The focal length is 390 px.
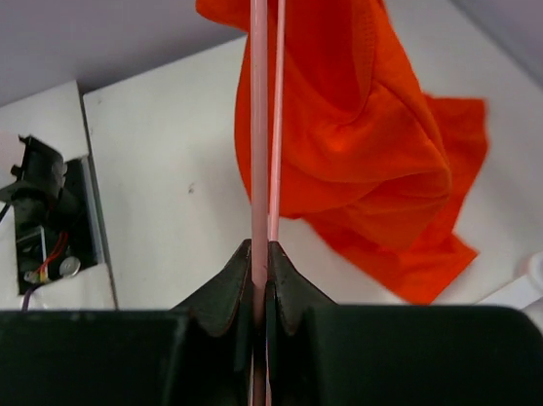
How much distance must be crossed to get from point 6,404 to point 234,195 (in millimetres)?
539

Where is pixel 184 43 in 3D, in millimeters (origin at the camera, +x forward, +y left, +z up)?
(727, 167, 309)

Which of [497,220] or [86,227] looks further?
[86,227]

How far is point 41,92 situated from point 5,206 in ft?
0.826

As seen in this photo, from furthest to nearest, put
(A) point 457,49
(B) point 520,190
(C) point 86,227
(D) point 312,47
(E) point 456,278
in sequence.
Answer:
1. (A) point 457,49
2. (C) point 86,227
3. (B) point 520,190
4. (E) point 456,278
5. (D) point 312,47

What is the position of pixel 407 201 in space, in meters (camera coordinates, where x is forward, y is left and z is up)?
(0.344, -0.120, 0.002)

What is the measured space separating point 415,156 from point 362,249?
22.7 centimetres

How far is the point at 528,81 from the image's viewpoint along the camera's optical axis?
608 mm

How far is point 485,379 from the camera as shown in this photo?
0.100 ft

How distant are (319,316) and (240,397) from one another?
0.118 feet

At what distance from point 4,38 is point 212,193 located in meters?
0.428

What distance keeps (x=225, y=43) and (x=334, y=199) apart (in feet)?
1.671

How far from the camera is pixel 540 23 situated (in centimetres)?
58.7

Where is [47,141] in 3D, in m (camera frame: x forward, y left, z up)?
(0.644, 0.387, 0.106)

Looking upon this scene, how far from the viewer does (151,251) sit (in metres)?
0.538

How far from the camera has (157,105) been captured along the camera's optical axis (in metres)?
0.664

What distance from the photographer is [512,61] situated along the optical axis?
630 millimetres

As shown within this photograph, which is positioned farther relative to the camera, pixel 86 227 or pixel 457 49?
pixel 457 49

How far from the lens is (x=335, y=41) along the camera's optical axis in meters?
0.242

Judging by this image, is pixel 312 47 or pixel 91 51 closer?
pixel 312 47

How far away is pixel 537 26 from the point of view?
1.949 feet

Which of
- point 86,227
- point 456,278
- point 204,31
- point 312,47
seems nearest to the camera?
point 312,47

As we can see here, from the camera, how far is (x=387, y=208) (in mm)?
352
